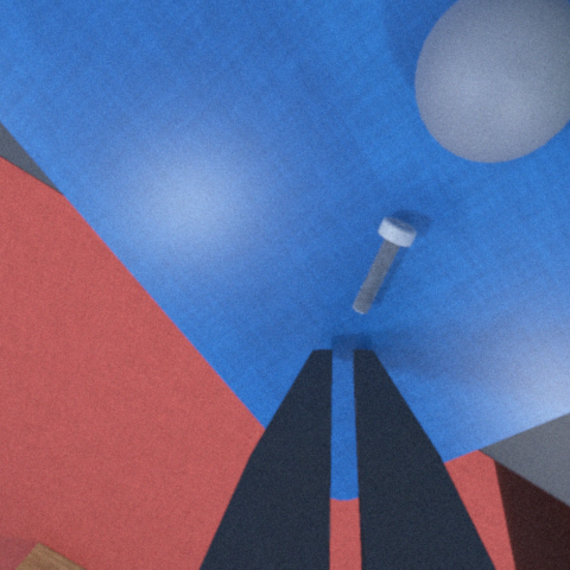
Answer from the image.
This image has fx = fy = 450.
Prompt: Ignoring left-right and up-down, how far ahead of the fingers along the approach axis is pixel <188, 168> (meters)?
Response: 0.023m.

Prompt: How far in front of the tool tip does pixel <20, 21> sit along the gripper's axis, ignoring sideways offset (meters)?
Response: 0.039m.

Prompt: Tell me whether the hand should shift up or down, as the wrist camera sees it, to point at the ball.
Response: Up.

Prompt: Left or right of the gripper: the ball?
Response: Right.

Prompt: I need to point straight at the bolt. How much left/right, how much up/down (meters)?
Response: 0.015m right / 0.049m up.

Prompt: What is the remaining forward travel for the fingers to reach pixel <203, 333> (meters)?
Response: 0.015m.

